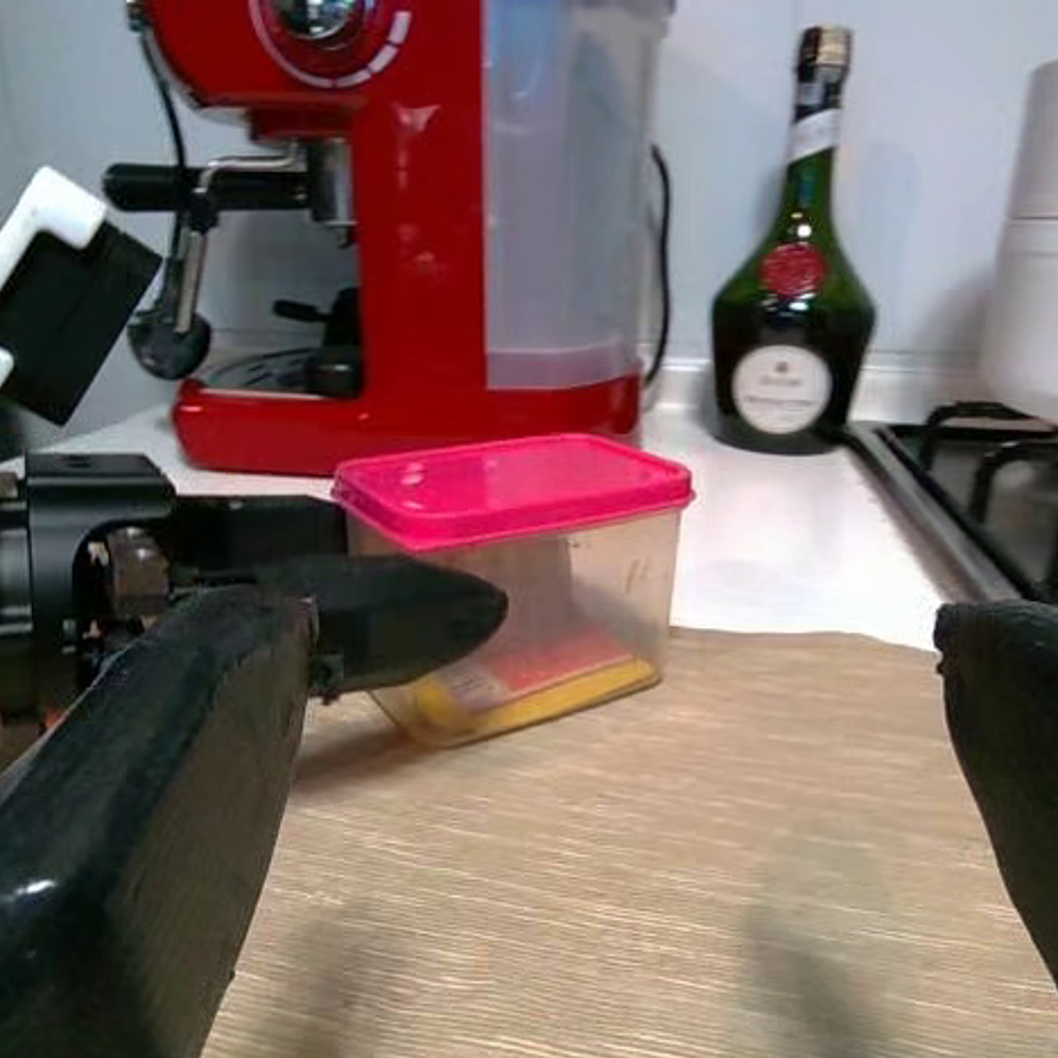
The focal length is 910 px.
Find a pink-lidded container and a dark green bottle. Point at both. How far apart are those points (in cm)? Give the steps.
Pink-lidded container: at (568, 521), depth: about 23.6 cm
Dark green bottle: at (794, 317), depth: about 53.7 cm
Difference across the image: about 18.6 cm
Depth difference = 53.7 - 23.6 = 30.1 cm
Total distance = sqrt(difference across the image^2 + depth difference^2) = sqrt(18.6^2 + 30.1^2) = 35.4 cm
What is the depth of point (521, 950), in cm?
17.5
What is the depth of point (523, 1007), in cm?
16.3
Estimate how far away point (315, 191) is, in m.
0.52
